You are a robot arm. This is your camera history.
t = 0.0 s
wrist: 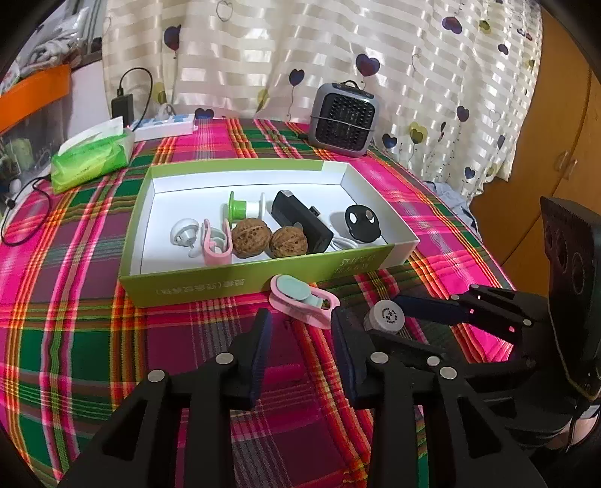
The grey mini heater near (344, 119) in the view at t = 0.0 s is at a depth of 36.0 centimeters.
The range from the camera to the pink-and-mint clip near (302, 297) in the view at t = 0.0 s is 14.8 centimeters.
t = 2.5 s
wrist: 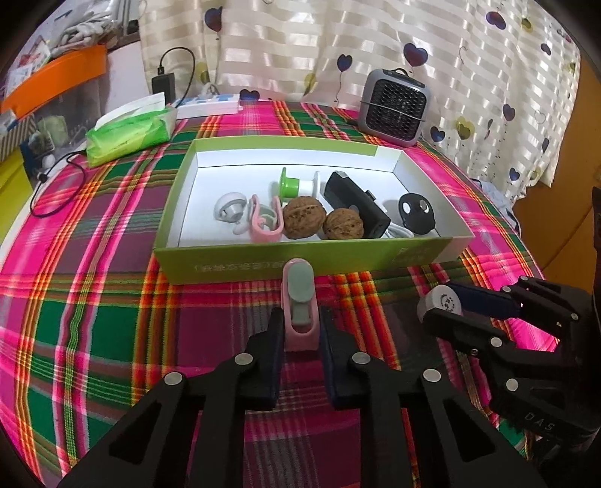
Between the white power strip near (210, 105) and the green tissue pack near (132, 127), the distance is 16.4 centimeters.
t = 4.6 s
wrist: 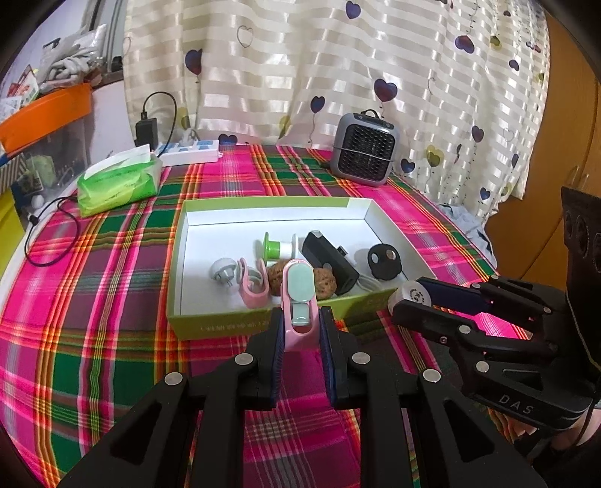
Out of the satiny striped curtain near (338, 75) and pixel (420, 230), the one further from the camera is the satiny striped curtain near (338, 75).
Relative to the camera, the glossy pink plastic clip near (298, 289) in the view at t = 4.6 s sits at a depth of 12.2 centimeters.
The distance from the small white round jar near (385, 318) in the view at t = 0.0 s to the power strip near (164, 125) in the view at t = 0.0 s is 45.5 centimeters.
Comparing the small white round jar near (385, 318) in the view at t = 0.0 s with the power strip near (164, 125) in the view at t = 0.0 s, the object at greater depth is the power strip.
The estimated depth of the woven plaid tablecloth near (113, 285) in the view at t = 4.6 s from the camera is 17.2 centimeters.
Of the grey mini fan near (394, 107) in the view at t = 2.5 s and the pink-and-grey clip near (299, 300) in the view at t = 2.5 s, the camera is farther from the grey mini fan.
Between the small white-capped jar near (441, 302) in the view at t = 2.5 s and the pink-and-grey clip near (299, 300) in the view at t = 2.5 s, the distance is 9.0 centimeters.
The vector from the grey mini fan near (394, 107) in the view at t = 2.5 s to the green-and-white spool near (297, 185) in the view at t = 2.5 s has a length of 29.4 centimeters.
